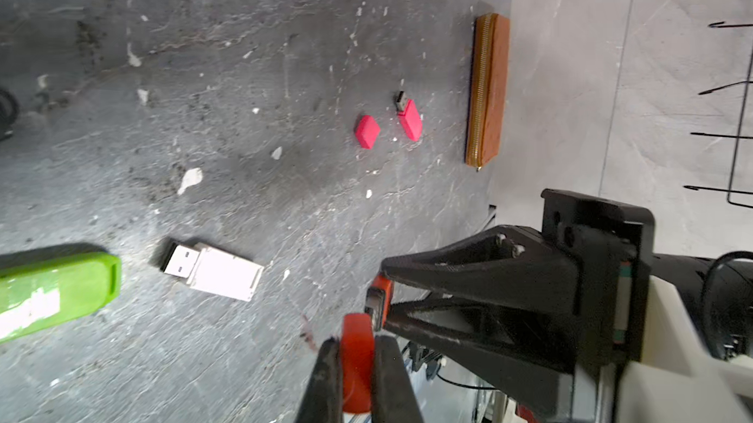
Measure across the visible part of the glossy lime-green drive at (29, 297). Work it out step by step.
True span: about 2.0 cm
Edges: (22, 266), (38, 330)
Span in pixels = sqrt((38 - 22)^2 + (330 - 266)^2) = 66 px
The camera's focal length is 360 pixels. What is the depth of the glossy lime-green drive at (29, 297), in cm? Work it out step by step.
Distance from the camera = focal length * true span / span in pixels = 360 * 2.0 / 66 = 10.9 cm
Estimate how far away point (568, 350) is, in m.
0.144
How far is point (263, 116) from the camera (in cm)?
19.0
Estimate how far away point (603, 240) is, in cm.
13.8
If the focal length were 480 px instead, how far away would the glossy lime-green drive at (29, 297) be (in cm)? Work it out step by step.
Distance from the camera = focal length * true span / span in pixels = 480 * 2.0 / 66 = 14.5 cm
